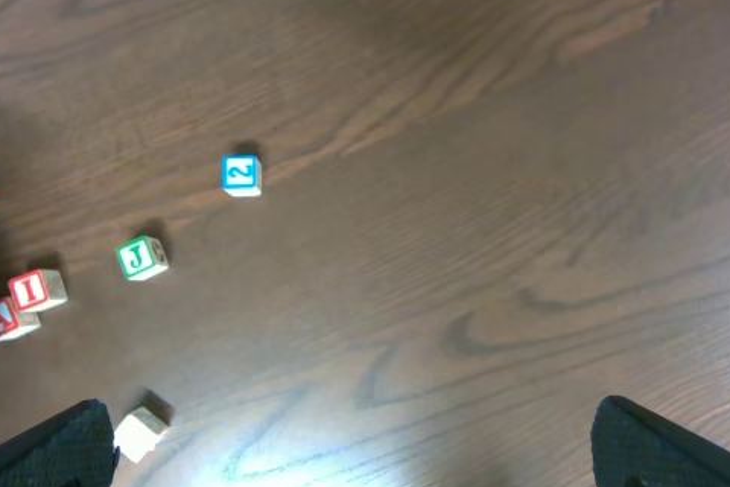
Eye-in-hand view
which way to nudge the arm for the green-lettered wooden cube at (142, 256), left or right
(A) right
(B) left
B
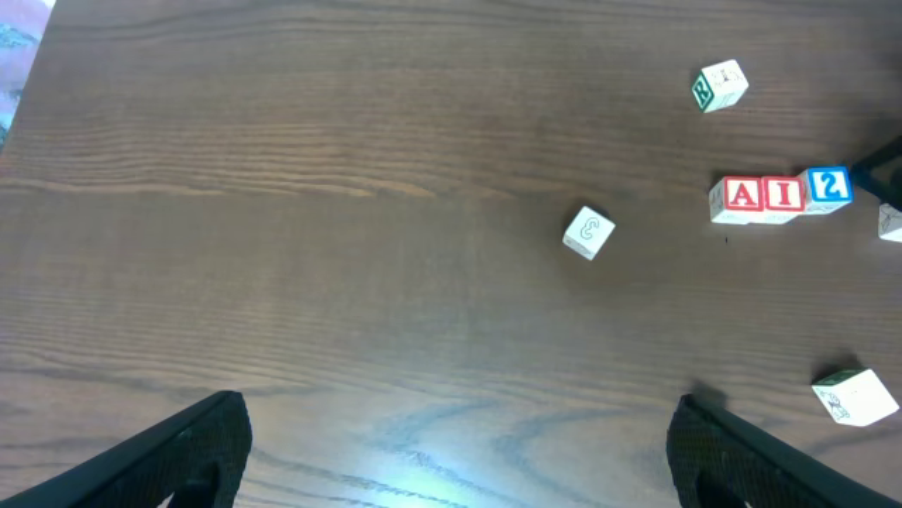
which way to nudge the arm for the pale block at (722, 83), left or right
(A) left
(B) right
B
